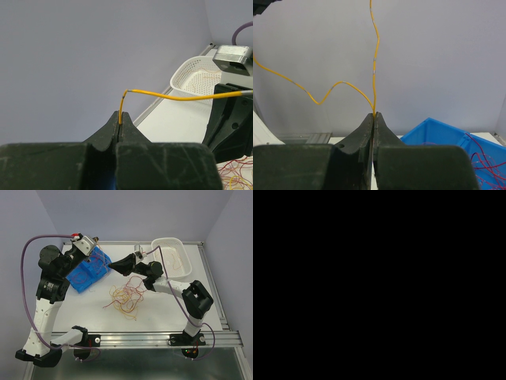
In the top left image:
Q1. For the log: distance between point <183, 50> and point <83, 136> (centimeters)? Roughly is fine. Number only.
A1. 69

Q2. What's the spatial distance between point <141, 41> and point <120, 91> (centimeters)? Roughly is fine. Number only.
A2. 25

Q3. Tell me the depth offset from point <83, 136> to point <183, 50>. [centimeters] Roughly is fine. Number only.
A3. 14

